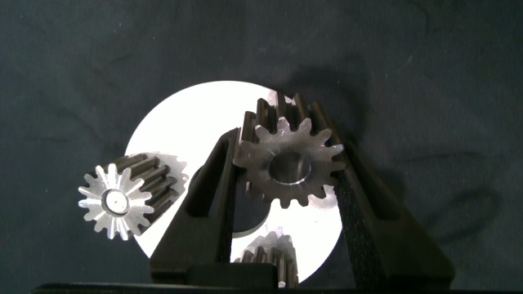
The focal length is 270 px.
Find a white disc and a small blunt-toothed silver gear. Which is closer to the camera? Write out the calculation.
White disc: at (181, 130), depth: about 15.3 cm
Small blunt-toothed silver gear: at (129, 194), depth: about 12.9 cm
Comparison: 12.9 < 15.3
Closer: small blunt-toothed silver gear
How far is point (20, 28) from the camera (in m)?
0.159
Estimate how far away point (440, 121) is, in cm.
14.5
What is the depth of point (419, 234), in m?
0.073
